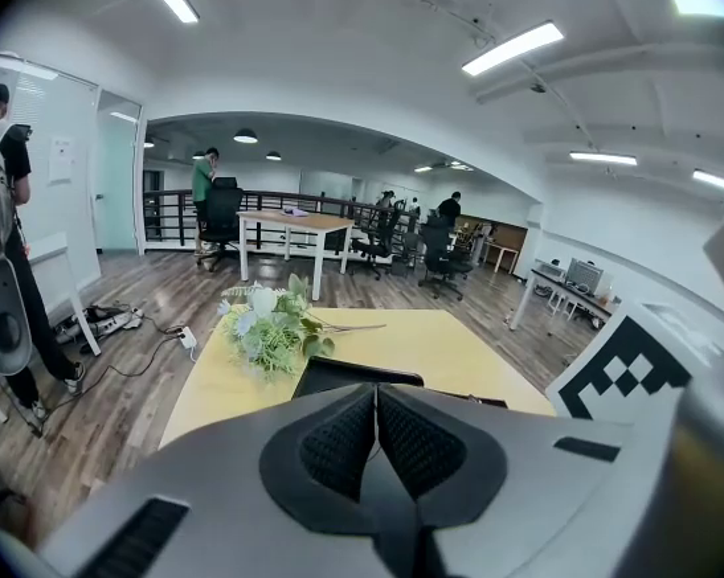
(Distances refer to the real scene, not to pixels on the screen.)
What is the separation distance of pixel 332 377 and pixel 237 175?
5.53 meters

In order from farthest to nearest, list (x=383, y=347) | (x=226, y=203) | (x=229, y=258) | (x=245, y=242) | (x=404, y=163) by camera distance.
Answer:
(x=404, y=163), (x=229, y=258), (x=226, y=203), (x=245, y=242), (x=383, y=347)

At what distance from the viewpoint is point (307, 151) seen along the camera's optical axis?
401.1 cm

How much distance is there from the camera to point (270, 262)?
2.73 metres

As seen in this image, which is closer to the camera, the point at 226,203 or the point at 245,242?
the point at 245,242

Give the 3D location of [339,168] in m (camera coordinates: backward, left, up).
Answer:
(-4.314, 0.557, 2.843)

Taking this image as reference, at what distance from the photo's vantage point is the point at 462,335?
45.6 cm

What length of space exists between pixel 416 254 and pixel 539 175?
3.93 meters

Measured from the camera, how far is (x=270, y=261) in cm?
278.9

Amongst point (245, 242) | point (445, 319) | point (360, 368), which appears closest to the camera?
point (360, 368)

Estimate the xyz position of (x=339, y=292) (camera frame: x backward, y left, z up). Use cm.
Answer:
(-220.9, 25.0, -4.4)

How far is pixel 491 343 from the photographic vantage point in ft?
5.58

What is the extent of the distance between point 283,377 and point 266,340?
61mm

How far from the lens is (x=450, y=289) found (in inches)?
106.80

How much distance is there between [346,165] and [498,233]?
4.70 m

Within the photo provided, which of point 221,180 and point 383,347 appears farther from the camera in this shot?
point 221,180

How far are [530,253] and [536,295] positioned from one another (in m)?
1.47

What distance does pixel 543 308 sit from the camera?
2828 mm

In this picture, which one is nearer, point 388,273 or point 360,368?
point 360,368

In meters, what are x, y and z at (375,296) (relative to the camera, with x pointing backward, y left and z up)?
(-2.258, -0.149, -0.090)

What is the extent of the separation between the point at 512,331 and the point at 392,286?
161.7cm

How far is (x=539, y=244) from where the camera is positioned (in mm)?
4019

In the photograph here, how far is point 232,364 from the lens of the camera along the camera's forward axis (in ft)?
0.89
